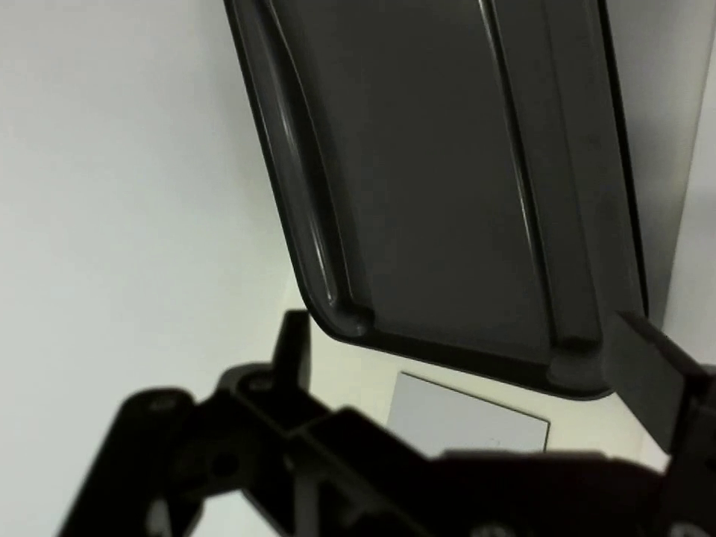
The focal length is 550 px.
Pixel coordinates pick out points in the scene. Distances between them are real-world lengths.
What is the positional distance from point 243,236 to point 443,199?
13.39 inches

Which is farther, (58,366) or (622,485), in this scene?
(58,366)

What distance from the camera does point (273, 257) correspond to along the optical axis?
77.3 cm

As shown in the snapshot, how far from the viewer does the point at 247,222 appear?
2.469 ft

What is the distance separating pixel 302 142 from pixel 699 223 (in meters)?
0.41

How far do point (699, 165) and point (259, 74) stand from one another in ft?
1.35

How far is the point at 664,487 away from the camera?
0.255 ft

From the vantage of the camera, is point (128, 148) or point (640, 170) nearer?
point (640, 170)

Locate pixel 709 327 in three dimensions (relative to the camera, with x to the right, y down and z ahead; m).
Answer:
(0.255, 0.043, 0.400)

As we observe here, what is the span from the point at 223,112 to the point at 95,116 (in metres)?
0.16

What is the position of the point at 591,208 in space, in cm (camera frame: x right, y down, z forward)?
(15.0, -3.8, 35.2)

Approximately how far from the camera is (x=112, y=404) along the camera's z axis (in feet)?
2.21

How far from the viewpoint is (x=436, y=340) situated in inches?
22.11

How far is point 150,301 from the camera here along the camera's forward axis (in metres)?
0.69

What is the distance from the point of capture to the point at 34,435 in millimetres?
630

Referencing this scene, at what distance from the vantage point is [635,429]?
1.380 ft

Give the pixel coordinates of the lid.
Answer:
[439,178]

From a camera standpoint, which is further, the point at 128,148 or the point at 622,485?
the point at 128,148
